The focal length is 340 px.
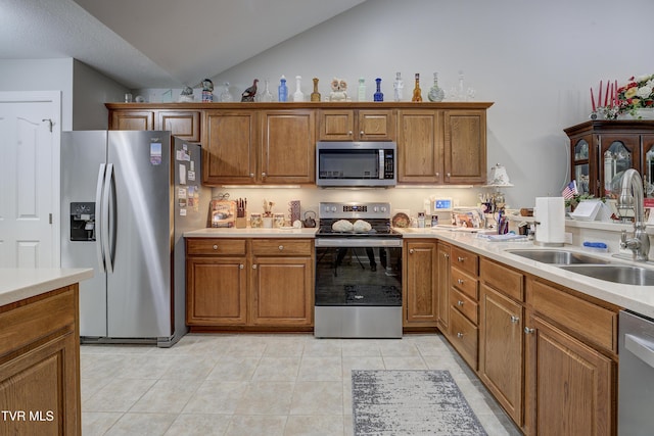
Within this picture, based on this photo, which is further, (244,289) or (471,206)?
(471,206)

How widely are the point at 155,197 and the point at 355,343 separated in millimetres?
2033

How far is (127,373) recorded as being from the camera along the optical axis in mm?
2369

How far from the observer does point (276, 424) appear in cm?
180

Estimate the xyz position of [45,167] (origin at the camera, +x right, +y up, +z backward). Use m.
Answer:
(-2.48, 0.44, -3.02)

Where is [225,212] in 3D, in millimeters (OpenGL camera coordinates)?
(-1034, 52, -3492)

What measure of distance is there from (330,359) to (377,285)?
2.50 feet

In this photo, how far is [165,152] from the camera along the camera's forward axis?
9.09 ft

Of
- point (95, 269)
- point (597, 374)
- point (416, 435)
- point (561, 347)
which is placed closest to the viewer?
point (597, 374)

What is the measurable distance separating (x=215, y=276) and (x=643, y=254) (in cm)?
288

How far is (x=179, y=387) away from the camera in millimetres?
2174

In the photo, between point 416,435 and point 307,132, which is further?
point 307,132

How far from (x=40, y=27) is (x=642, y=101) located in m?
4.99

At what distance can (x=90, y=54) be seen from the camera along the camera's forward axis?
2893mm

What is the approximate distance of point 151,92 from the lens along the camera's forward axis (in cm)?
370

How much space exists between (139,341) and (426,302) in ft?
8.11

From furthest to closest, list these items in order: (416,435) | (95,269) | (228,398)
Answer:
(95,269) → (228,398) → (416,435)

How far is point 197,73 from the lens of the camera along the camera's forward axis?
3535 mm

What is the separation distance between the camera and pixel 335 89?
3439mm

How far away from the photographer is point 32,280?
1.07 m

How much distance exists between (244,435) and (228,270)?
1.55 m

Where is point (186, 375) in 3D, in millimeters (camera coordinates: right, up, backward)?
(-956, -1070, -2336)

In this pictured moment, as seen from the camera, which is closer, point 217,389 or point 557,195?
point 217,389
